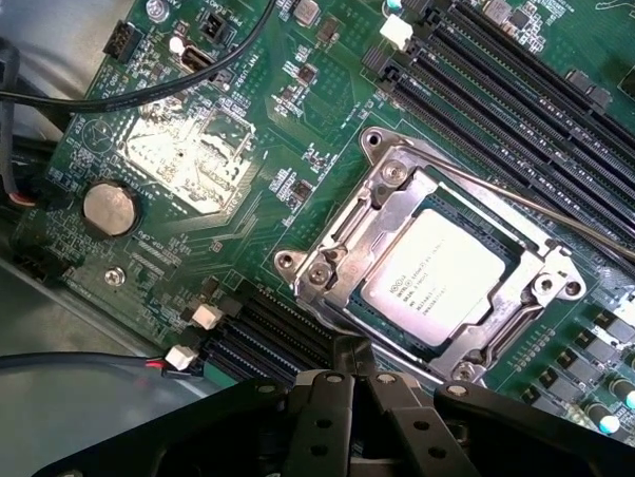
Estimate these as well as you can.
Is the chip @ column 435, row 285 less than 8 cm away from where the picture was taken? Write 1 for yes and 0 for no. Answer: 0
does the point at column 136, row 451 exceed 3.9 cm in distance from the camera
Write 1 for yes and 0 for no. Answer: 1
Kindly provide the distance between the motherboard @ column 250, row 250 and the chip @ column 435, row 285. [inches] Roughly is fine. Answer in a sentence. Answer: The 3D distance between the motherboard @ column 250, row 250 and the chip @ column 435, row 285 comes to 3 in.
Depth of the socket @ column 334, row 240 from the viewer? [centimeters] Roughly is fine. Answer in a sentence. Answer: Along the camera's viewing axis, the socket @ column 334, row 240 is 15 cm out.
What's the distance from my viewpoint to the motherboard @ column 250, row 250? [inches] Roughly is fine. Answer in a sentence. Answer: In camera coordinates, the motherboard @ column 250, row 250 has a depth of 6 in.
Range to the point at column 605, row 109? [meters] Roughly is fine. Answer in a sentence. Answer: The point at column 605, row 109 sits 0.14 m from the camera.
